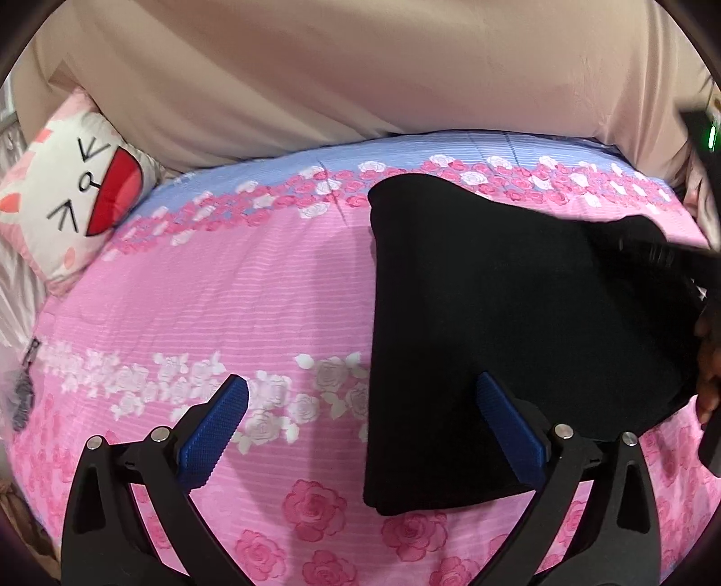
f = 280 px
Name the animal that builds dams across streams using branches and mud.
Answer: Beavers build dams across streams with branches and mud.
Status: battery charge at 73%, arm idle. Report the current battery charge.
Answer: 73%.
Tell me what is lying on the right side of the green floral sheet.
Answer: The floral sheet is pink, not green; a black cloth lies there.
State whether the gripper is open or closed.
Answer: Open.
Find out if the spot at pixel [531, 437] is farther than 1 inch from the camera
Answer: yes
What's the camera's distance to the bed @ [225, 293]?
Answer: about 9.3 inches
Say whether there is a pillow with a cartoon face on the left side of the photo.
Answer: Yes, there is.
